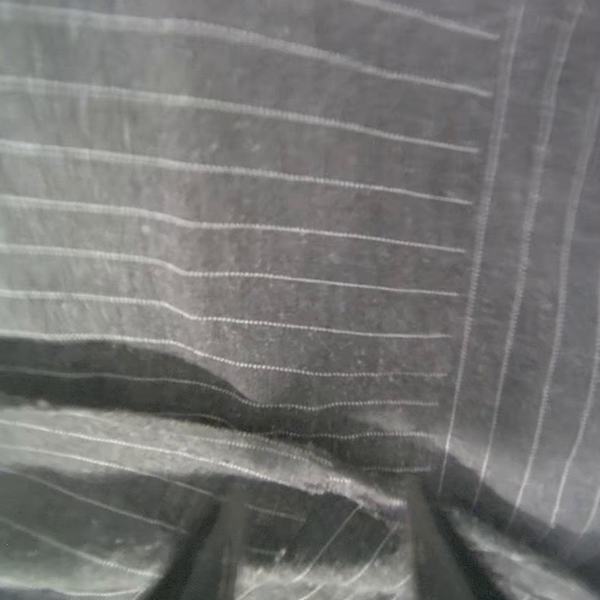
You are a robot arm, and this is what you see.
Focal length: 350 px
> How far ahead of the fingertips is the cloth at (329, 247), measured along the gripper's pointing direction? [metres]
Estimated 0.032 m.
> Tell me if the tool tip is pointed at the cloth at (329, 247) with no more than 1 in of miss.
Nope
